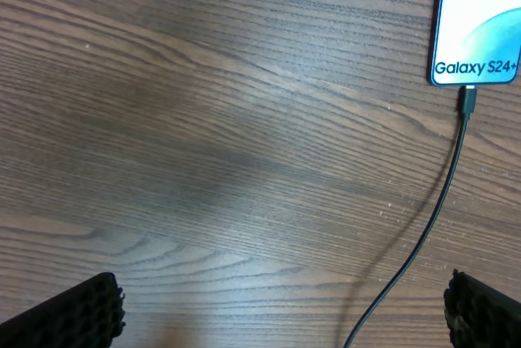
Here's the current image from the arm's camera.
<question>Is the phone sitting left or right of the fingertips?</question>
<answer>right</answer>
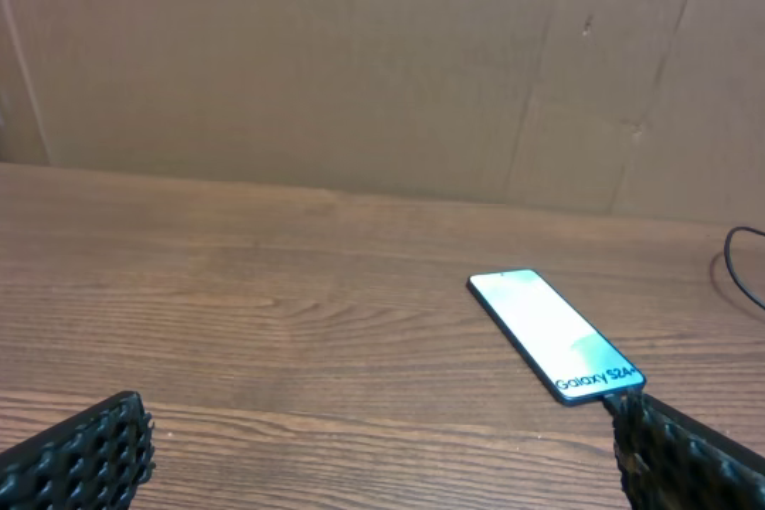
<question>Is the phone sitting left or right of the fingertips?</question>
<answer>right</answer>
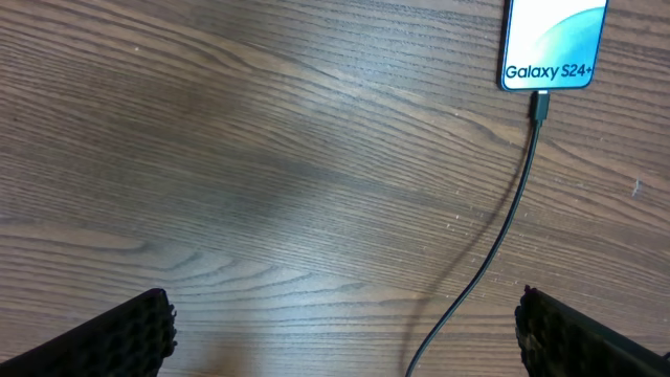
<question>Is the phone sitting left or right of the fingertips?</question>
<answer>right</answer>
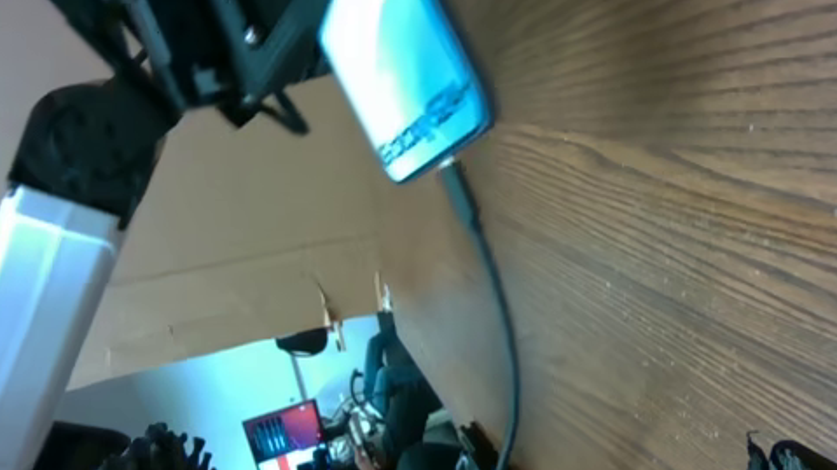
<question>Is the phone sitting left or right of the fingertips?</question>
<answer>left</answer>
